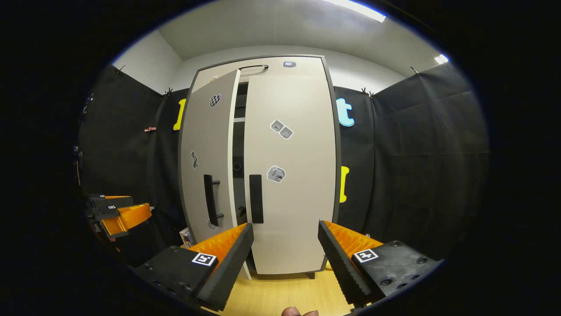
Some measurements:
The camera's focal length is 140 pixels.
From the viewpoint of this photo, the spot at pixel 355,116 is 111cm away.
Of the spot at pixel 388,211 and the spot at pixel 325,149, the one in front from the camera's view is the spot at pixel 325,149.
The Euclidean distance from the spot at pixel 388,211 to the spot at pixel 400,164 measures 45cm.
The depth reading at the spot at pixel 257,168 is 37cm.
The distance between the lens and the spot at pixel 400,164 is 79cm.
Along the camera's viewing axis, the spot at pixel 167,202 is 84cm out.
